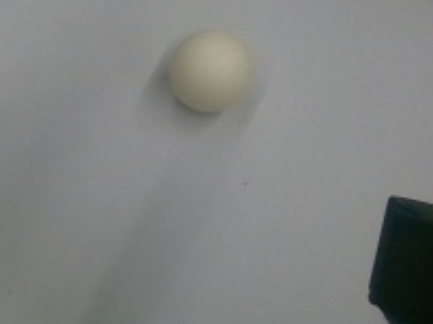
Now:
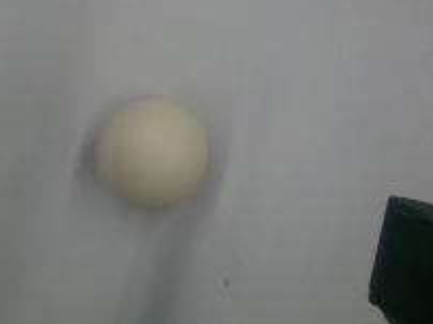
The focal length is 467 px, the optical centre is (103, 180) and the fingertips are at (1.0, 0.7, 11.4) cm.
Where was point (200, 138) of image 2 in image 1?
[247, 64]
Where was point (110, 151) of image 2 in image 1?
[176, 71]
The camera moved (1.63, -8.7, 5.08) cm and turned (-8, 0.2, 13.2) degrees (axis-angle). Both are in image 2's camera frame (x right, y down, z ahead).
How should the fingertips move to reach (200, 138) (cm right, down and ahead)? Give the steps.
In image 1: (247, 64)
Lens distortion: small
Without the rotation = (247, 64) rotated by (8, -0.2, -13.2) degrees = (213, -39)
Parallax in y = -39 - 138 = -177 px
Pixels from centre = -39 - 180 = -219 px
Depth = (focal length * move down - pixels from centre * move ahead) / parallax = (467 * (-8.7) - (-219) * 5.08) / (-177) = (-4062.9 - (-1112.52)) / (-177) = -2950.38 / (-177) = 16.7 cm
Right of the camera = (x - centre x) * depth / focal length = (200 - 103) * 16.7 / 467 = 3.5 cm
Down from the camera = (y - centre y) * depth / focal length = (138 - 180) * 16.7 / 467 = -1.5 cm
From the fingertips = (right, down, depth) - fingertips = (3.5, -1.5, 16.7) - (1.0, 0.7, 11.4) = (2.5, -2.2, 5.3) cm
Would closing now pinch that exact spot? no
